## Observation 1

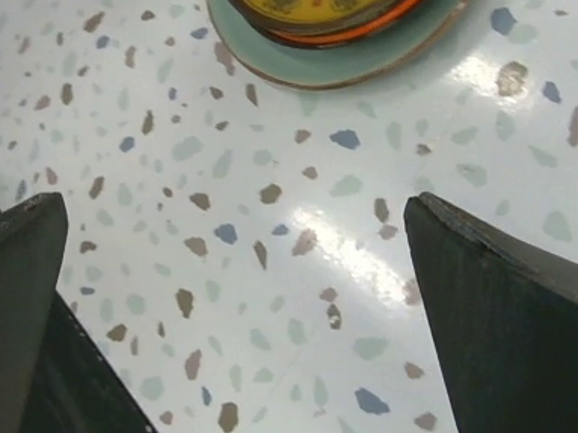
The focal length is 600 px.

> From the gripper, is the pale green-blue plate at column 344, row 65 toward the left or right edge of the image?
right
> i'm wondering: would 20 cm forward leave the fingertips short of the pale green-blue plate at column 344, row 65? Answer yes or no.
no
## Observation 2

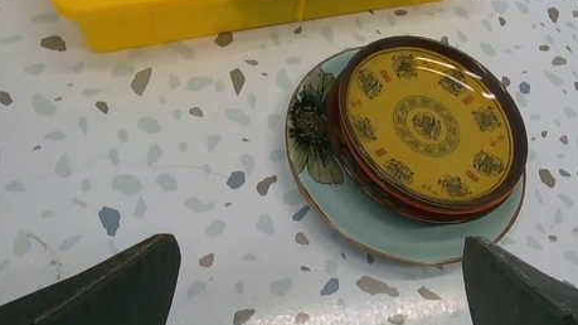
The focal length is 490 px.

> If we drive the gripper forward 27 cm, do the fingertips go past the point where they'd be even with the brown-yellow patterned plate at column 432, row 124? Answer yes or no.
yes
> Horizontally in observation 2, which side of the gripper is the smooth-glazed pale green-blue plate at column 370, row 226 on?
right
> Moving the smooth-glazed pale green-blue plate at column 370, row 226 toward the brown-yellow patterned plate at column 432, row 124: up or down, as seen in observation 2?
up
